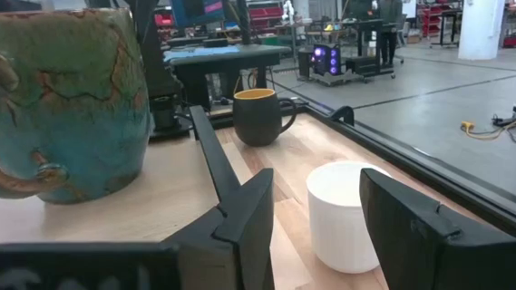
To center the plain white cylinder on the tool axis, the gripper moves 4.3 cm to the right and 11.7 cm down.
Projected onto the approach axis, the distance from the fingertips to the plain white cylinder comes to 13.3 cm.
